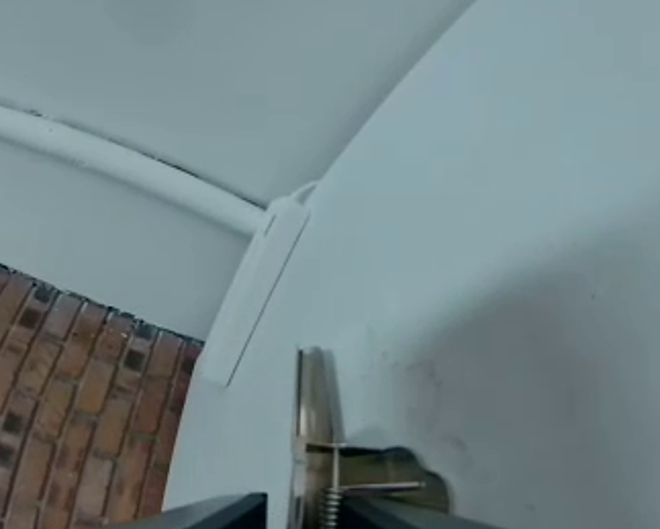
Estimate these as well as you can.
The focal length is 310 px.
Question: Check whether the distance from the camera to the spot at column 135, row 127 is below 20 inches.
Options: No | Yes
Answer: Yes

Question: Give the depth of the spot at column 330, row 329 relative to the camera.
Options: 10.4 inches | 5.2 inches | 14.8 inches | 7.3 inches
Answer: 7.3 inches

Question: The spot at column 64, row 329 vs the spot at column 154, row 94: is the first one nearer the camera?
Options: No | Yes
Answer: No

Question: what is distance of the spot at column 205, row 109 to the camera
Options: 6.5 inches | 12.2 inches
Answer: 12.2 inches

